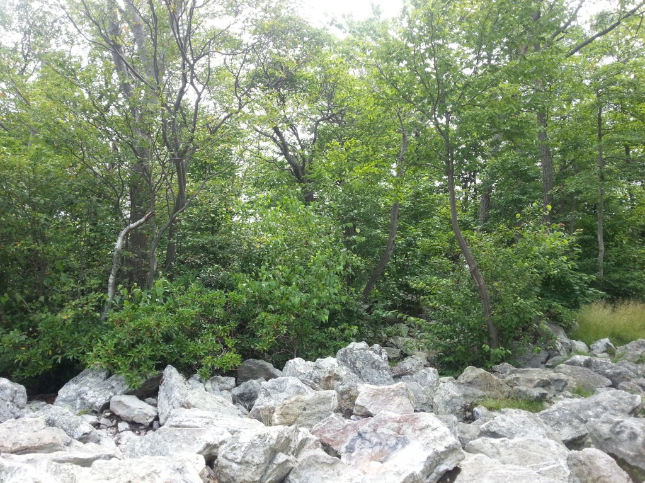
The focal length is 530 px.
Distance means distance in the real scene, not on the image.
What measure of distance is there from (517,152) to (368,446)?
12662 mm

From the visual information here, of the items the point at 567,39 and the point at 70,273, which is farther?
the point at 567,39

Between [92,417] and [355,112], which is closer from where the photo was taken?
[92,417]

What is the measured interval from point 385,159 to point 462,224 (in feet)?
15.8

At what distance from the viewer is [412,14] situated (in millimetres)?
7230

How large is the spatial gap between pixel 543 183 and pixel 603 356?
21.5ft

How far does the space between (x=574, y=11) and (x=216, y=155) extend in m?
9.26

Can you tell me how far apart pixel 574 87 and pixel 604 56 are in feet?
8.23

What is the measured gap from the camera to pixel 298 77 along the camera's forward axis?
13.6 meters

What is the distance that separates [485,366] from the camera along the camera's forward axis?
24.2 ft

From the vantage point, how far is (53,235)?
6359mm

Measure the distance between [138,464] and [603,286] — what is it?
38.5ft

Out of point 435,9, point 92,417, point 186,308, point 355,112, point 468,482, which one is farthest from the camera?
point 355,112

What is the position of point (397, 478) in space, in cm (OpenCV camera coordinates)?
(47, 149, 329)

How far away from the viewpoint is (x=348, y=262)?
8484 millimetres

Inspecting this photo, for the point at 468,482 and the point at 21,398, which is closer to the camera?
the point at 468,482

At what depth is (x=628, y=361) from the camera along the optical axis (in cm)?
707

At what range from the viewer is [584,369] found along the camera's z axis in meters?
6.36

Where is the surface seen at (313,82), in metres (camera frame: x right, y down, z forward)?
(-0.25, -4.28, 14.10)

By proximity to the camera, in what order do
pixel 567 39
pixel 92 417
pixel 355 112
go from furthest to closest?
pixel 567 39 → pixel 355 112 → pixel 92 417

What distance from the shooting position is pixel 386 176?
31.2 ft

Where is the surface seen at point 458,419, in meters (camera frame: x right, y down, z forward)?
(1.33, 1.74, 5.14)

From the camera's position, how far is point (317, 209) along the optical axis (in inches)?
373
